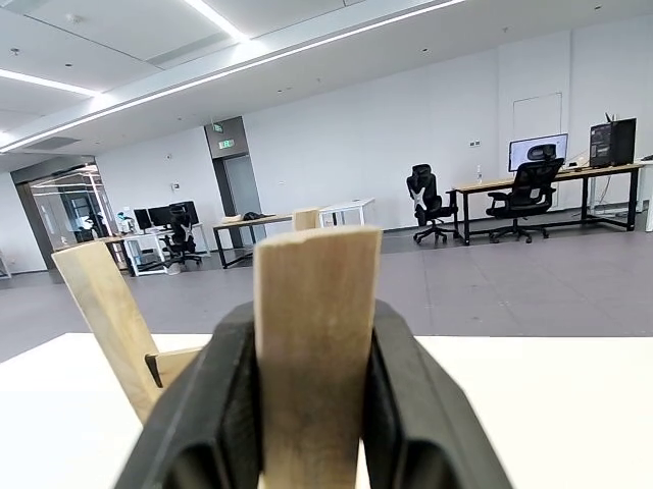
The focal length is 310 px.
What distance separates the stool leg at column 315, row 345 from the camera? 65 mm
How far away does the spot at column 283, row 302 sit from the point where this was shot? 62 mm
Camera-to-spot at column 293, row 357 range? 65 mm
